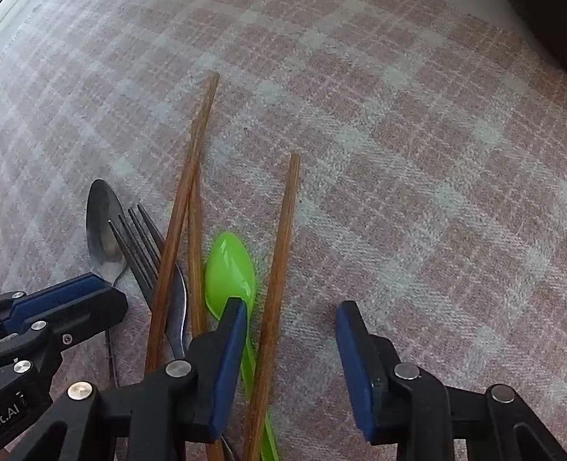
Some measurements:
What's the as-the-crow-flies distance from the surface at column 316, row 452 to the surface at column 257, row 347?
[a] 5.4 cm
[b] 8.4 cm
a
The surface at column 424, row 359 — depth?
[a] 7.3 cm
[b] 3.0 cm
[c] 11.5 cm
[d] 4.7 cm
c
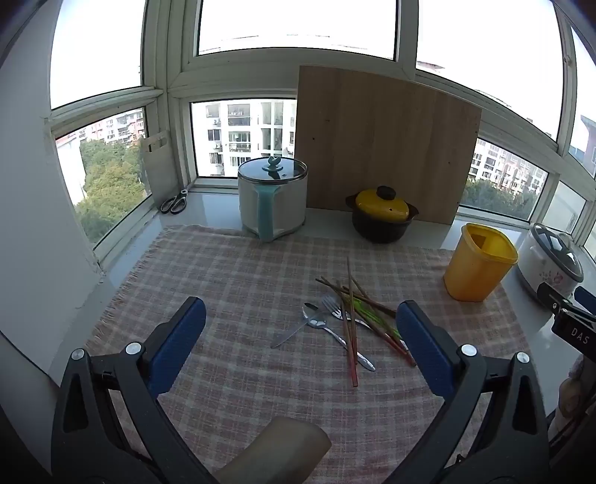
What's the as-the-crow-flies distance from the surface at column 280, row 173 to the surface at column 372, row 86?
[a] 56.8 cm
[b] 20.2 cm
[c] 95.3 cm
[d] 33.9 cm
d
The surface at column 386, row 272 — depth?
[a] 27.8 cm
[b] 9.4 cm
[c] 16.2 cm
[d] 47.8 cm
d
